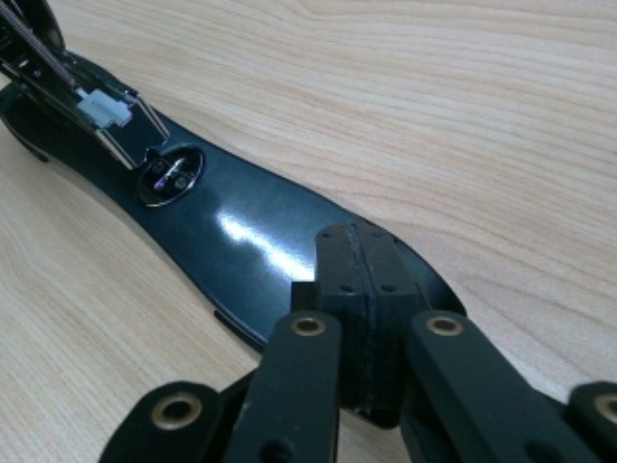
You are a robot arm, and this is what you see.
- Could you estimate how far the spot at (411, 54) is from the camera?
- 6.9 inches
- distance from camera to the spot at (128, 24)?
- 9.8 inches
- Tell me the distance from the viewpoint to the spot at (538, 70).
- 6.1 inches
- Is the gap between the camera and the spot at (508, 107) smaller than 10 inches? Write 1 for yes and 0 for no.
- 1
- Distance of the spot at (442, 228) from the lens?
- 5.2 inches
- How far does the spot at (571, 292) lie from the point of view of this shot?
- 4.4 inches
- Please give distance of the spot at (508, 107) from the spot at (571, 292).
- 2.8 inches
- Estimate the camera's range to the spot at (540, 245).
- 4.8 inches
